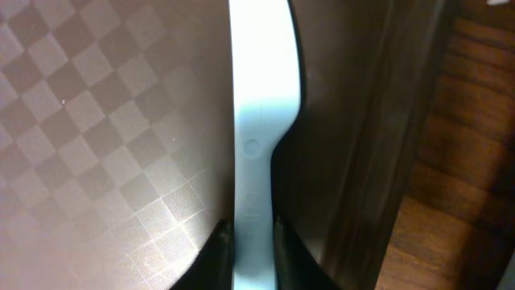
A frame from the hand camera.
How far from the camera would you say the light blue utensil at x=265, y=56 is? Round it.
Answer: 9 cm
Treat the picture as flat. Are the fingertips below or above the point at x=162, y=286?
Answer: above
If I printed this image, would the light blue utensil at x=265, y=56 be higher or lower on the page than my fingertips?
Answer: higher
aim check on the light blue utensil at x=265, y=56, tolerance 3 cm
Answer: no
